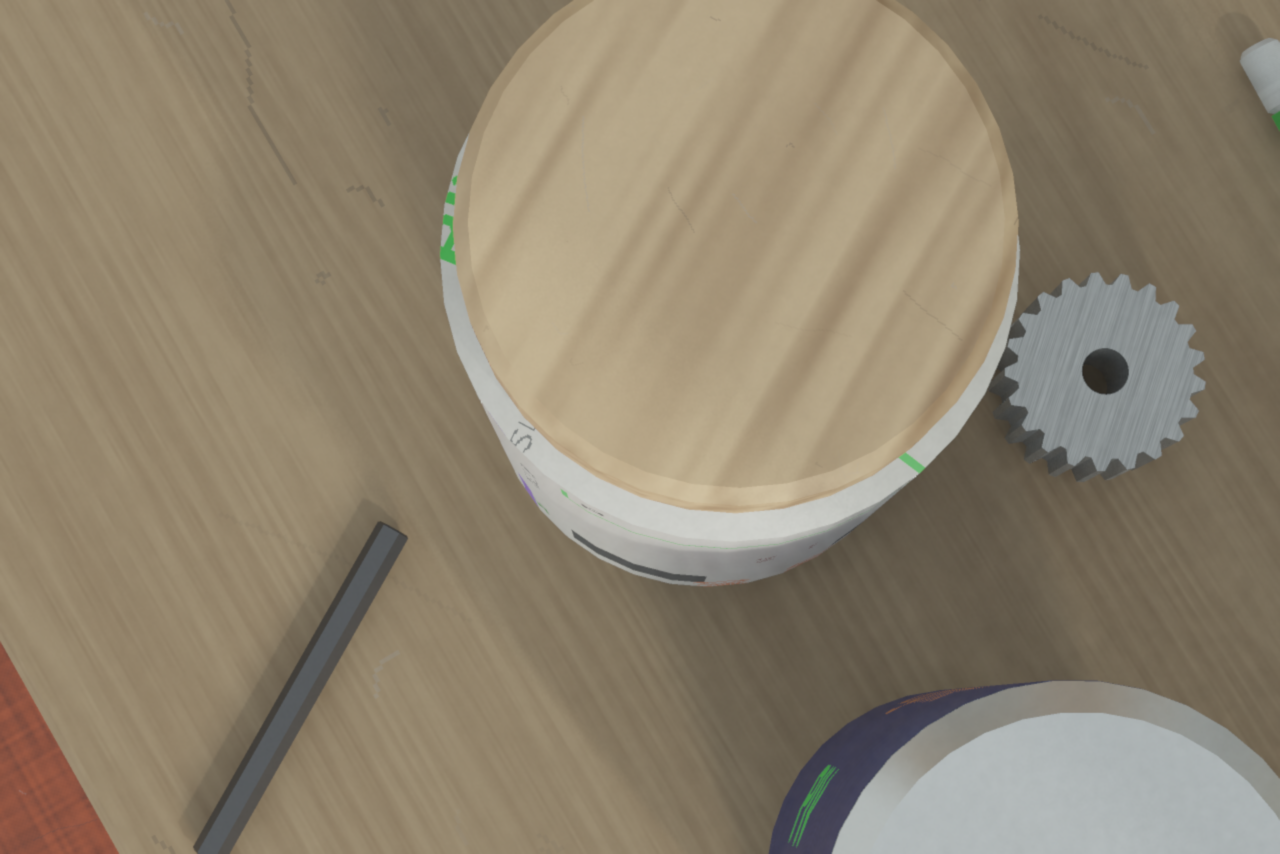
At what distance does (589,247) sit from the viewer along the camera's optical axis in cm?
29.2

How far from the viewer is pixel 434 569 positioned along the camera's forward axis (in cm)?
42.0

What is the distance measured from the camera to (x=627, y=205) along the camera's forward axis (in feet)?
0.959

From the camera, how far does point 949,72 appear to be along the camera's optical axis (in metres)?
0.294

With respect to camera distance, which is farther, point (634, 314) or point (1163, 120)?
point (1163, 120)

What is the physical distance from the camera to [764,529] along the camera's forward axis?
30.6cm

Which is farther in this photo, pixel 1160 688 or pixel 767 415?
pixel 1160 688

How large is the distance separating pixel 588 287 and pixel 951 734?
72 mm

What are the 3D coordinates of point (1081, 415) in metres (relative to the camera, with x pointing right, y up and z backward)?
(0.075, 0.002, -0.405)

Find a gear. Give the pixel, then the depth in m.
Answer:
[1127,362], 0.406 m

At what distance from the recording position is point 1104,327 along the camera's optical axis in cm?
40.7

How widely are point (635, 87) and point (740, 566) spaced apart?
0.313ft

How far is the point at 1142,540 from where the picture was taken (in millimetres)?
421

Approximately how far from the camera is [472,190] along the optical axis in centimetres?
29.3

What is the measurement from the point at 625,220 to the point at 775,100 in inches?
0.94

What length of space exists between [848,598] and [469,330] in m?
0.133

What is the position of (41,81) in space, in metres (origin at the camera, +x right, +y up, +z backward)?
(-0.108, 0.063, -0.431)

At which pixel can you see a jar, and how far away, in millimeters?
[728, 272], 291 millimeters

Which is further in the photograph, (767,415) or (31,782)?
(31,782)
